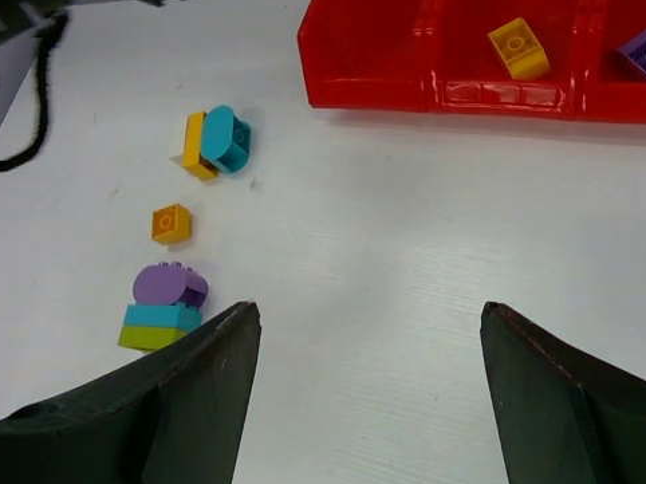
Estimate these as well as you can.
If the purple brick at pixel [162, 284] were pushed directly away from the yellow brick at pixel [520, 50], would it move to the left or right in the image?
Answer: Left.
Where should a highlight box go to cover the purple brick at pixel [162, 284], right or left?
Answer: Left.
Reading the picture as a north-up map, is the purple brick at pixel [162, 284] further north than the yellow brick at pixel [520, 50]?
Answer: No.
